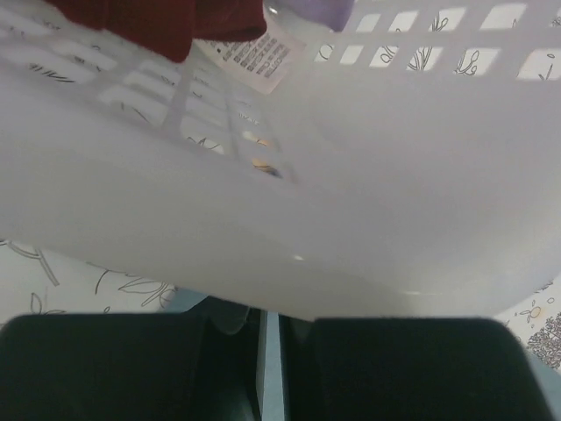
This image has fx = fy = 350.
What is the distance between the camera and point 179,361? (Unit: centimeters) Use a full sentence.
The distance from the camera to point 179,361 is 3.1 centimetres.
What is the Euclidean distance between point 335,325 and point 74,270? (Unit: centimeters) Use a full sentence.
Measured point to point, point 335,325 and point 74,270 are 13.7 centimetres apart.
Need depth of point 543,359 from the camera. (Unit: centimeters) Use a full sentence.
The camera depth at point 543,359 is 25.4 centimetres.
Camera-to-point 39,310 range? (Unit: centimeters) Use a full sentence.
The estimated depth of point 39,310 from the camera is 14.0 centimetres.
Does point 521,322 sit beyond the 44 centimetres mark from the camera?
No
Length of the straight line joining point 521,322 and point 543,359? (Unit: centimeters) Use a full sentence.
Between point 521,322 and point 543,359, the distance is 5.1 centimetres.
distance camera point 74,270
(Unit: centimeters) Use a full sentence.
Point 74,270 sits 13.9 centimetres from the camera.
